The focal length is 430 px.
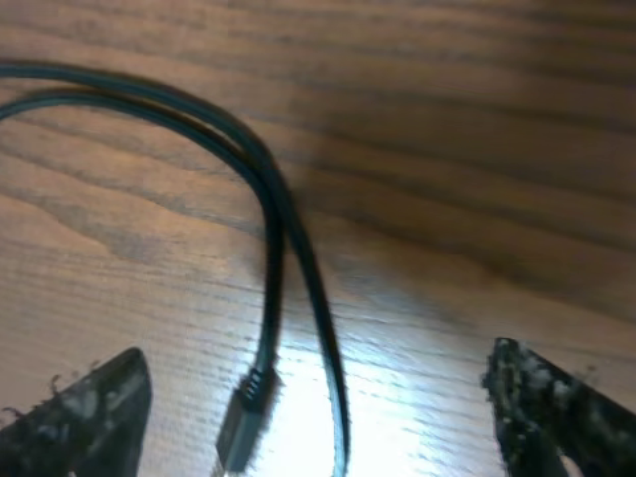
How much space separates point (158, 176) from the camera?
0.472 ft

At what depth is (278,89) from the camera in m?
0.133

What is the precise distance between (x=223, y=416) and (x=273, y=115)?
10.1 cm

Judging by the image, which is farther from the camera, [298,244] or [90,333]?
[90,333]

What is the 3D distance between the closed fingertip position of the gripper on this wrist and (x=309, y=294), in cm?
4.4

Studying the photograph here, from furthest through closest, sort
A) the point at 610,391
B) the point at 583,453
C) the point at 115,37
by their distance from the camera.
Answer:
1. the point at 115,37
2. the point at 610,391
3. the point at 583,453

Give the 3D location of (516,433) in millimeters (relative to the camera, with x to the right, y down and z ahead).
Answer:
(40, 39, 87)

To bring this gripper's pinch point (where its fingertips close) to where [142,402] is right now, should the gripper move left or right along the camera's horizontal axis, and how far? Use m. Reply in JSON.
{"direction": "left", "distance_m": 0.036}

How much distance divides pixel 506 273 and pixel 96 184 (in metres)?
0.138

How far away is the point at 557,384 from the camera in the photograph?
0.073m

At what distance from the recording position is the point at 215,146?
0.137m

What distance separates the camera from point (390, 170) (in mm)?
128

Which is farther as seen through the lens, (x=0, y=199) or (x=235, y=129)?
(x=0, y=199)

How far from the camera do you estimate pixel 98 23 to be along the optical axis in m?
0.145

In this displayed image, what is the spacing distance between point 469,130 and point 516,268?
1.62 inches

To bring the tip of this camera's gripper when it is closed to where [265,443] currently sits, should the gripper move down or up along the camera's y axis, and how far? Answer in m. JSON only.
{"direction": "down", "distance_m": 0.034}

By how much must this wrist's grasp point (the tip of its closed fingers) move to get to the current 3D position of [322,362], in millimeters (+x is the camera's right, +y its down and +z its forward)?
(4, 5, 41)

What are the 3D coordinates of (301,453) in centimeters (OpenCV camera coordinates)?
(-0.5, 7.0, 14.0)

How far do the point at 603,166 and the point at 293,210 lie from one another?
0.087m

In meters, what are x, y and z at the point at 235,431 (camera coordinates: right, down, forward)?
(-0.027, 0.063, 0.139)

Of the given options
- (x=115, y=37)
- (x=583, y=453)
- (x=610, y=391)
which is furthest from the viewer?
(x=115, y=37)

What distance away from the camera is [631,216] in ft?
0.379

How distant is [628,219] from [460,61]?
6.2cm

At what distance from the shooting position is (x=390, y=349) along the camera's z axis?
13.2 centimetres

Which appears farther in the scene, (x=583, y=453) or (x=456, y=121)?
(x=456, y=121)

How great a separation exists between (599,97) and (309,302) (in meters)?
0.099

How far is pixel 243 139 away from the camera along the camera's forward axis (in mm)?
135
